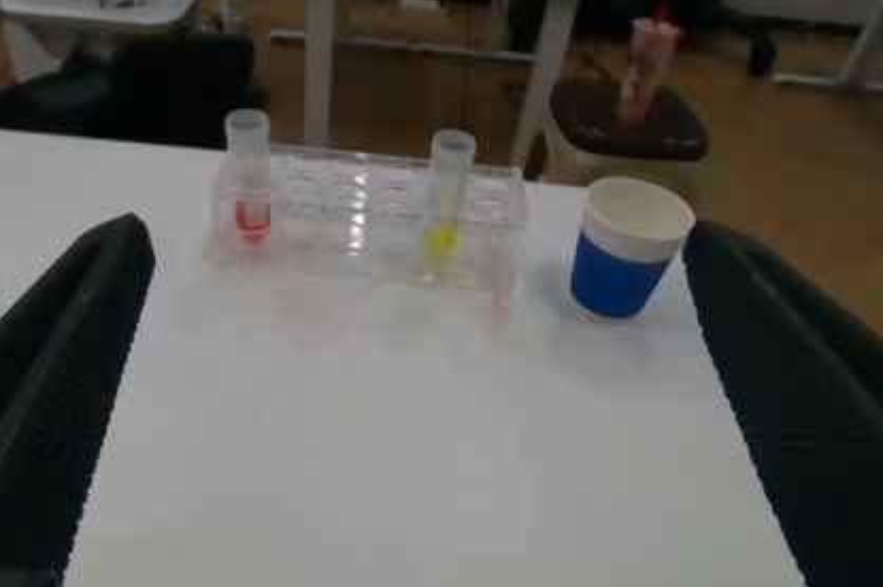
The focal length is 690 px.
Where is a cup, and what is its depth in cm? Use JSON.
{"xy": [639, 217], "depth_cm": 48.5}
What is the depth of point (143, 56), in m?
0.88
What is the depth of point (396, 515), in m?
0.40
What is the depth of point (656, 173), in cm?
133.5
